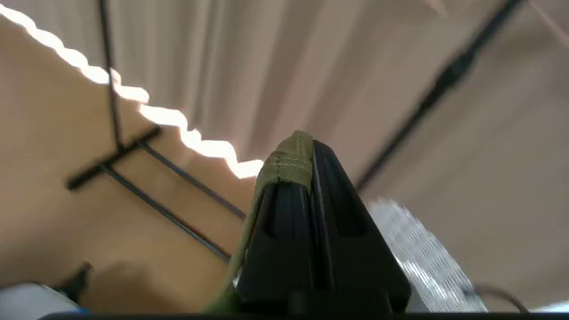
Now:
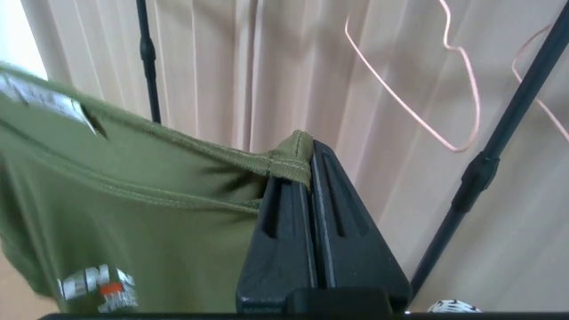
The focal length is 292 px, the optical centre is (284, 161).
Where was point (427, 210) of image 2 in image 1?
[382, 123]
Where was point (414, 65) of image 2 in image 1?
out of view
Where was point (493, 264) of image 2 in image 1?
[425, 178]
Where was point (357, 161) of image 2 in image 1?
[328, 64]
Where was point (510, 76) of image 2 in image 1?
out of view
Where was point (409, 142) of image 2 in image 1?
[384, 50]
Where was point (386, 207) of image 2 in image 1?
[345, 117]
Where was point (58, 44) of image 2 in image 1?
out of view
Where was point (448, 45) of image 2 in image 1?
out of view
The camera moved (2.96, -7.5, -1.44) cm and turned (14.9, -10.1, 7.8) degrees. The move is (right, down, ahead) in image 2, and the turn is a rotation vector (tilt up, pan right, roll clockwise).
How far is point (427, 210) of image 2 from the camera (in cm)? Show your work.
In image 1: (382, 123)
Lens distortion: small
Without the rotation = (382, 123) rotated by (-14.9, 10.1, -7.8) degrees = (441, 182)
Disparity in y = 182 − 210 = -28 px
Pixels from centre = 182 − 161 = 21 px
Depth = (focal length × move down − pixels from centre × move ahead) ÷ disparity = (292 × (-7.5) − 21 × (-1.44)) ÷ (-28) = (-2190 − (-30.24)) ÷ (-28) = -2159.76 ÷ (-28) = 77.1 cm
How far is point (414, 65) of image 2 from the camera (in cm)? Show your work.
In image 1: out of view, so can't triangulate
Estimated depth ≈ 60.8 cm
